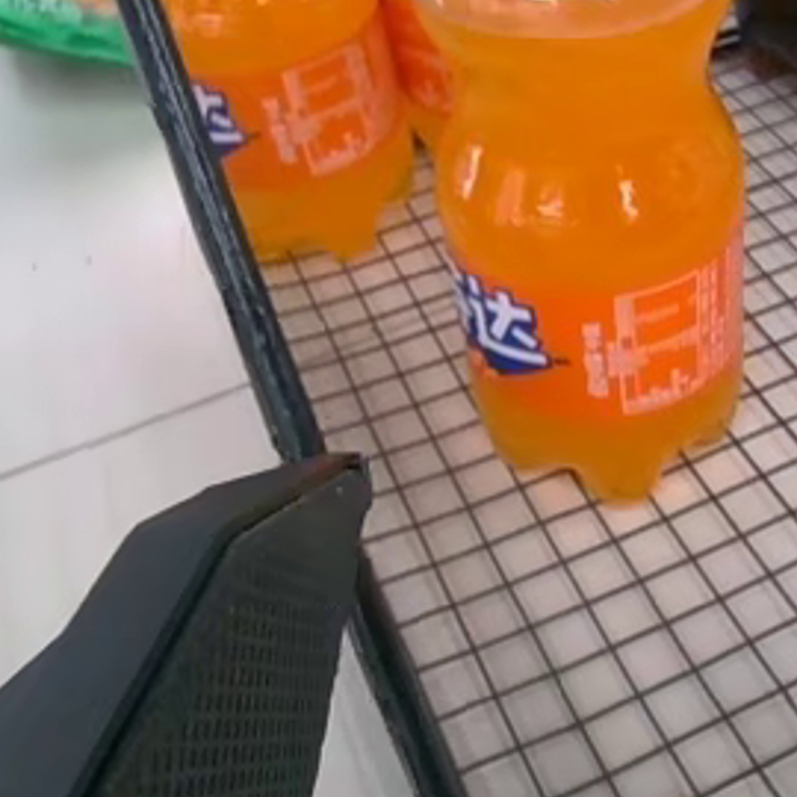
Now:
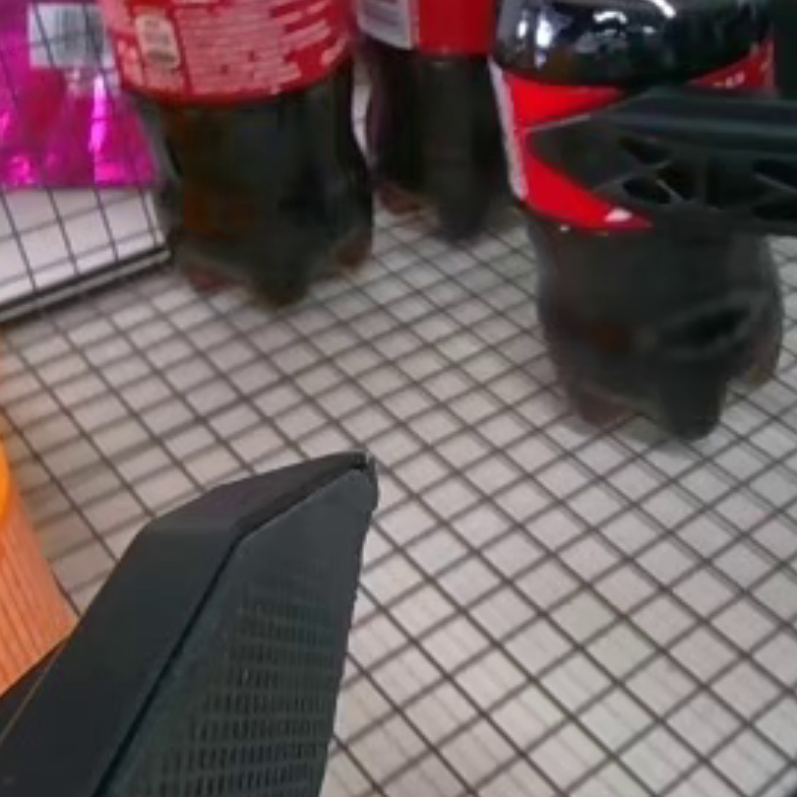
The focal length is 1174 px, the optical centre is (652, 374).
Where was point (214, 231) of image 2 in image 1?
[788, 19]
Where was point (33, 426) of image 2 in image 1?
hidden
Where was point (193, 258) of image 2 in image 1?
[762, 42]
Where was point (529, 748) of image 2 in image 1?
out of view
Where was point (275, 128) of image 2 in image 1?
out of view
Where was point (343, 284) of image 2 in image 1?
out of view
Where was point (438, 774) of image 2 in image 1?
out of view
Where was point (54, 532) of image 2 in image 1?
hidden
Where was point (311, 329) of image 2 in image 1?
out of view
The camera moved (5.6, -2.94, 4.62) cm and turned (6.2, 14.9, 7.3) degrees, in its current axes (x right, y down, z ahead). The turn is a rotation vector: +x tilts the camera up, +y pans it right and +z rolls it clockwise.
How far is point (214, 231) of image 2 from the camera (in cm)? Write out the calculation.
Match in image 1: (788, 19)
Lens distortion: small
Without the rotation = (788, 19) rotated by (-6.2, -14.9, -7.3) degrees = (444, 157)
Disparity in x = 444 - 214 = 230 px
Pixels from centre = 444 - 652 = -208 px
Depth = (focal length × move right - pixels from centre × move ahead) / disparity = (1174 × 5.6 - (-208) × 4.62) / 230 = (6574.4 - (-960.96)) / 230 = 7535.36 / 230 = 32.8 cm
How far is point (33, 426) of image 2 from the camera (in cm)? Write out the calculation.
Match in image 1: hidden, so can't triangulate
Depth by eye ≈ 29.9 cm
